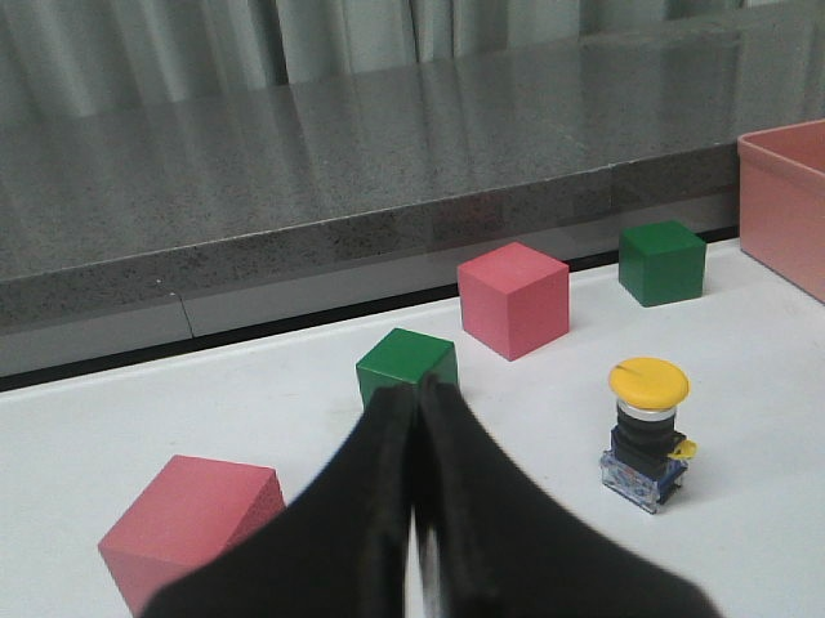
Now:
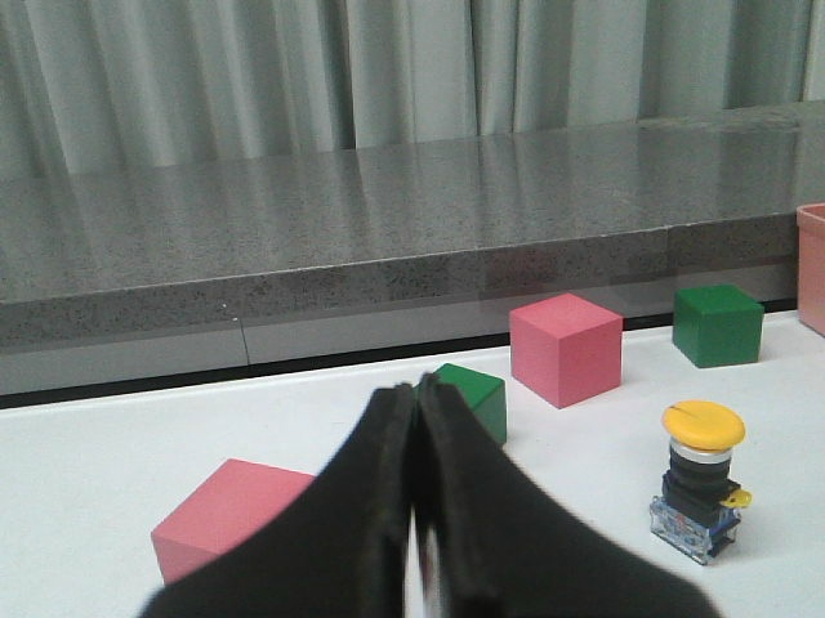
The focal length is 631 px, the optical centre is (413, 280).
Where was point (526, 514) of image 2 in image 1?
on the gripper
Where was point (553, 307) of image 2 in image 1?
[500, 258]
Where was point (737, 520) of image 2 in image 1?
[684, 468]
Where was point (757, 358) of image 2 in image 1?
[701, 293]
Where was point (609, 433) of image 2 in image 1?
[559, 383]
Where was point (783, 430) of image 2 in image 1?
[725, 367]
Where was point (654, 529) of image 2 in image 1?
[605, 481]
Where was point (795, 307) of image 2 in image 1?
[738, 235]
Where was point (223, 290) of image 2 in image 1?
[155, 265]
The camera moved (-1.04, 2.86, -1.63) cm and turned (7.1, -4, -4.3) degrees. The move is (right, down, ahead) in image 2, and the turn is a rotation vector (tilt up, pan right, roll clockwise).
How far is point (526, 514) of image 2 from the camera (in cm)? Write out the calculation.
Match in image 1: it moves with the camera, so can't triangulate
Depth ≈ 7.3 cm
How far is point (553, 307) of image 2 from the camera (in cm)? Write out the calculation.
Match in image 1: (500, 258)
Lens distortion: small
Corrected for the turn = (500, 258) rotated by (-7.1, 4, 4.3) degrees = (544, 345)
Parallax in y = 345 - 307 = 38 px
Pixels from centre = 345 - 280 = 65 px
Depth = (focal length × move down - pixels from centre × move ahead) / parallax = (631 × 2.86 - 65 × (-1.63)) / 38 = (1804.66 - (-105.95)) / 38 = 1910.61 / 38 = 50.3 cm
